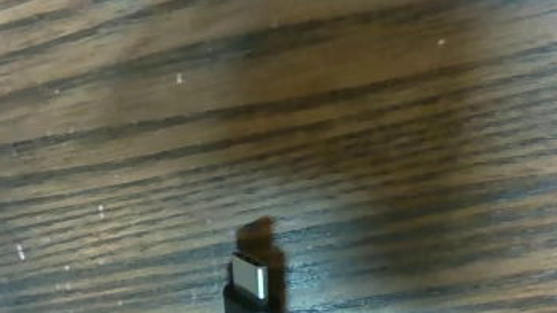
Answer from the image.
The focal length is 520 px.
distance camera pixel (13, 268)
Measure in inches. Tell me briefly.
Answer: The z-distance from the camera to pixel (13, 268) is 4.0 inches.
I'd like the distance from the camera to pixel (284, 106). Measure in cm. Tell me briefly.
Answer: From the lens, pixel (284, 106) is about 8.5 centimeters away.
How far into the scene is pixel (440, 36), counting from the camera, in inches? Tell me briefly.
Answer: Seen from the camera, pixel (440, 36) lies at a depth of 3.1 inches.
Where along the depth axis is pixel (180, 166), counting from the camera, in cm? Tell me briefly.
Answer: From the lens, pixel (180, 166) is about 9.0 centimeters away.
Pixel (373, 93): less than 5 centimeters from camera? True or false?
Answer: False
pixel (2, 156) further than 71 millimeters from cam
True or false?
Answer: True
